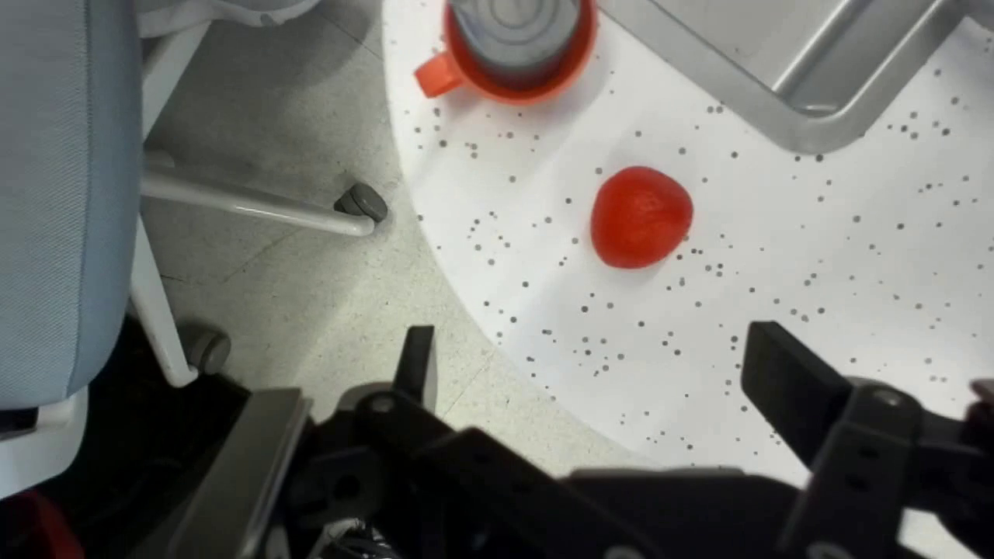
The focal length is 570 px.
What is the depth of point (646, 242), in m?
0.247
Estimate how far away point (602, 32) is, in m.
0.249
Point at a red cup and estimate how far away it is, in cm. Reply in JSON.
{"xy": [516, 95], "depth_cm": 22.0}
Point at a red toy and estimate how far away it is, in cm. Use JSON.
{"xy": [641, 219], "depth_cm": 24.5}
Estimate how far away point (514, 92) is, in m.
0.219
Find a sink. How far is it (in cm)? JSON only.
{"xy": [815, 133], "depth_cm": 24.6}
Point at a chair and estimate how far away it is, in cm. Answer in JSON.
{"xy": [63, 194], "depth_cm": 40.1}
